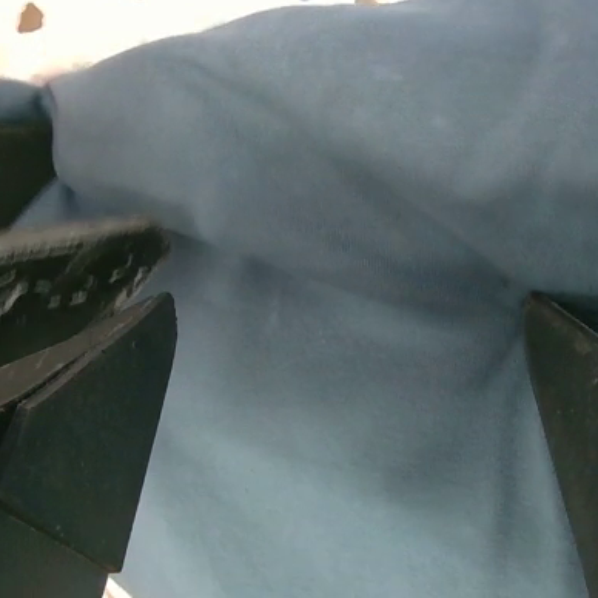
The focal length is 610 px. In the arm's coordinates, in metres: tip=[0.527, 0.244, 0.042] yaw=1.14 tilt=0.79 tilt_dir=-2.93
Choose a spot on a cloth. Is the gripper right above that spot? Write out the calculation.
Cloth: pixel (367, 174)
Where the gripper would land: (365, 300)
Gap right in the image ≈ 0.002 m
Gap up in the image ≈ 0.034 m
Image right, in the arm's axes = (cos(yaw), sin(yaw)) = (cos(1.14), sin(1.14)) = (0.418, 0.909)
Image up, in the arm's axes = (-sin(yaw), cos(yaw)) = (-0.909, 0.418)
Move = gap right × image right + gap up × image up = 0.002 × (0.418, 0.909) + 0.034 × (-0.909, 0.418) = (-0.030, 0.016) m
Goal = tip + move = (0.527, 0.244) + (-0.030, 0.016) = (0.497, 0.260) m
Distance to move = √((-0.030)² + 0.016²) = 0.034 m
Lined up (within 0.02 m)? 0.034 ≥ 0.02, so no
